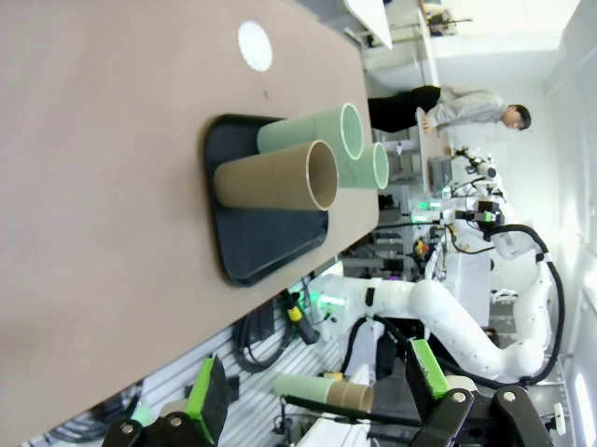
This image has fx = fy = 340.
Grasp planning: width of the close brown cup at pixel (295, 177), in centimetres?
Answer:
7.1cm
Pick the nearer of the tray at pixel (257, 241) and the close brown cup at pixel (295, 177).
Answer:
the close brown cup
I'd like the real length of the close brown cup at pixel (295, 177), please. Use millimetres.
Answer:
168mm
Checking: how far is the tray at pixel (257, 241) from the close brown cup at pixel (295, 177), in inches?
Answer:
7.8in
